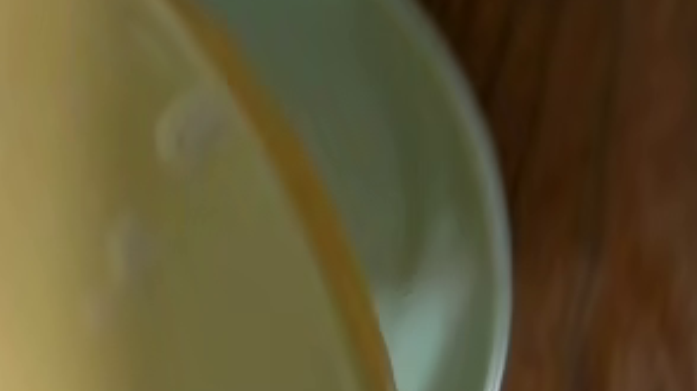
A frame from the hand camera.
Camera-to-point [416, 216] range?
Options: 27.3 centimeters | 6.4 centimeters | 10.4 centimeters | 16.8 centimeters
16.8 centimeters
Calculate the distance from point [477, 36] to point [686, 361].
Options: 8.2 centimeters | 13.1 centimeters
8.2 centimeters
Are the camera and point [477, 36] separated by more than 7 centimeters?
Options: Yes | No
Yes
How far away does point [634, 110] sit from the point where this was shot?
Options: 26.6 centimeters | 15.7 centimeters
15.7 centimeters
